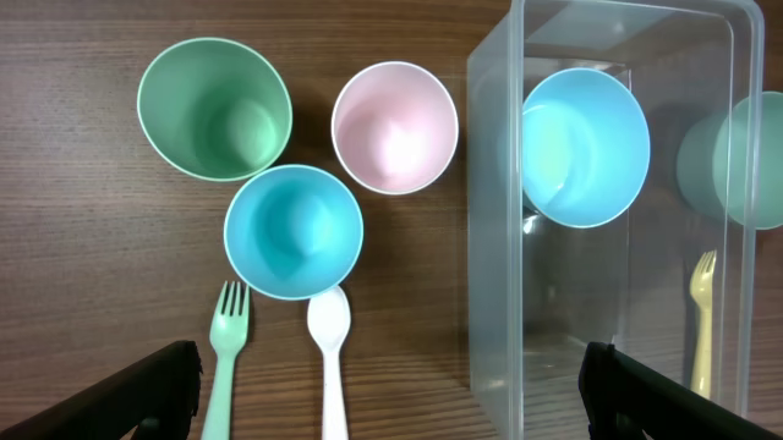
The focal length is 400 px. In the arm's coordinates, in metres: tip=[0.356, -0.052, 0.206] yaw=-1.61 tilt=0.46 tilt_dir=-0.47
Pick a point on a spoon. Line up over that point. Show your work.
Spoon: pixel (327, 309)
Going straight down, the gripper lands at: (342, 269)
Gap right in the image: about -0.004 m
Gap up in the image: about -0.043 m
Image right, in the arm's axes = (cos(yaw), sin(yaw)) = (cos(-1.61), sin(-1.61)) = (-0.039, -0.999)
Image up, in the arm's axes = (-sin(yaw), cos(yaw)) = (0.999, -0.039)
Move = gap right * image right + gap up * image up = -0.004 * (-0.039, -0.999) + (-0.043) * (0.999, -0.039) = (-0.043, 0.006) m
Goal = tip + move = (0.356, -0.052) + (-0.043, 0.006) = (0.313, -0.046) m
Distance to move = sqrt((-0.043)^2 + 0.006^2) = 0.043 m
Lined up to begin with (within 0.02 m)? 0.043 >= 0.02, so no
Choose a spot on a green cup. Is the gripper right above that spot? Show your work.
Green cup: pixel (213, 105)
Going straight down, the gripper lands at: (342, 269)
Gap right in the image: about -0.084 m
Gap up in the image: about 0.106 m
Image right, in the arm's axes = (cos(yaw), sin(yaw)) = (cos(-1.61), sin(-1.61)) = (-0.039, -0.999)
Image up, in the arm's axes = (-sin(yaw), cos(yaw)) = (0.999, -0.039)
Move = gap right * image right + gap up * image up = -0.084 * (-0.039, -0.999) + 0.106 * (0.999, -0.039) = (0.109, 0.080) m
Goal = tip + move = (0.356, -0.052) + (0.109, 0.080) = (0.465, 0.028) m
Distance to move = sqrt(0.109^2 + 0.080^2) = 0.135 m
Lined up (within 0.02 m)? 0.135 >= 0.02, so no
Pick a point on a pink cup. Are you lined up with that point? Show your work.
Pink cup: pixel (395, 124)
Going straight down, the gripper lands at: (342, 269)
Gap right in the image: about 0.047 m
Gap up in the image: about 0.101 m
Image right, in the arm's axes = (cos(yaw), sin(yaw)) = (cos(-1.61), sin(-1.61)) = (-0.039, -0.999)
Image up, in the arm's axes = (-sin(yaw), cos(yaw)) = (0.999, -0.039)
Move = gap right * image right + gap up * image up = 0.047 * (-0.039, -0.999) + 0.101 * (0.999, -0.039) = (0.099, -0.051) m
Goal = tip + move = (0.356, -0.052) + (0.099, -0.051) = (0.455, -0.103) m
Distance to move = sqrt(0.099^2 + (-0.051)^2) = 0.111 m
Lined up (within 0.02 m)? 0.111 >= 0.02, so no
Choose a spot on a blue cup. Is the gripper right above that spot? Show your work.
Blue cup: pixel (295, 225)
Going straight down, the gripper lands at: (342, 269)
Gap right in the image: about -0.029 m
Gap up in the image: about 0.022 m
Image right, in the arm's axes = (cos(yaw), sin(yaw)) = (cos(-1.61), sin(-1.61)) = (-0.039, -0.999)
Image up, in the arm's axes = (-sin(yaw), cos(yaw)) = (0.999, -0.039)
Move = gap right * image right + gap up * image up = -0.029 * (-0.039, -0.999) + 0.022 * (0.999, -0.039) = (0.023, 0.028) m
Goal = tip + move = (0.356, -0.052) + (0.023, 0.028) = (0.379, -0.024) m
Distance to move = sqrt(0.023^2 + 0.028^2) = 0.036 m
Lined up (within 0.02 m)? 0.036 >= 0.02, so no
